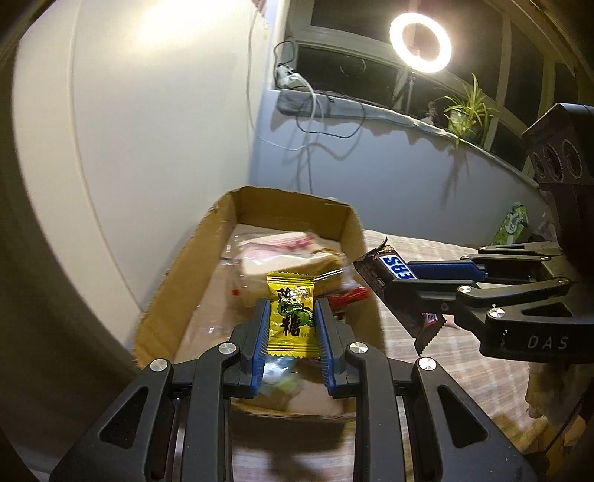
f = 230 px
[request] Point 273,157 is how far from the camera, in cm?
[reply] 68.3 centimetres.
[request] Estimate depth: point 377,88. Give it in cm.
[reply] 110.1 centimetres.
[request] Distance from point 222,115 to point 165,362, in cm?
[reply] 33.7 centimetres.
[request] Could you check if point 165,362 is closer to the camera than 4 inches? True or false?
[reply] True.
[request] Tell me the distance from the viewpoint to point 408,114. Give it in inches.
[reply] 25.7 inches.
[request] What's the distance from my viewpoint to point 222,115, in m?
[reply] 0.295 metres.
